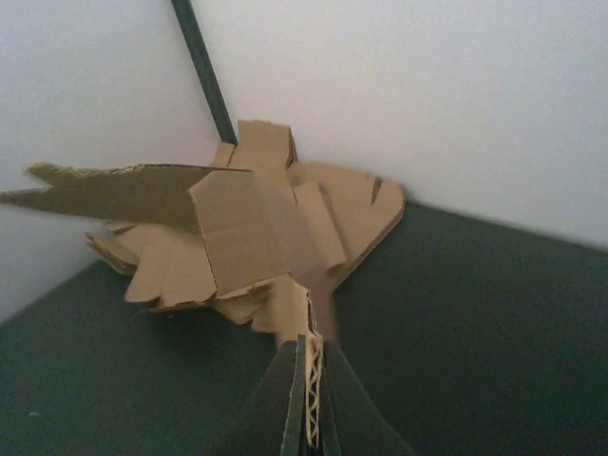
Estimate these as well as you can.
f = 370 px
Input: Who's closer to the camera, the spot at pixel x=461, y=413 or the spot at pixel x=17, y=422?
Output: spot at pixel x=461, y=413
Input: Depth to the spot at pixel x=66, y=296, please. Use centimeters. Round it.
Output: 66
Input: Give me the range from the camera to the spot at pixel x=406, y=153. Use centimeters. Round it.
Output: 63
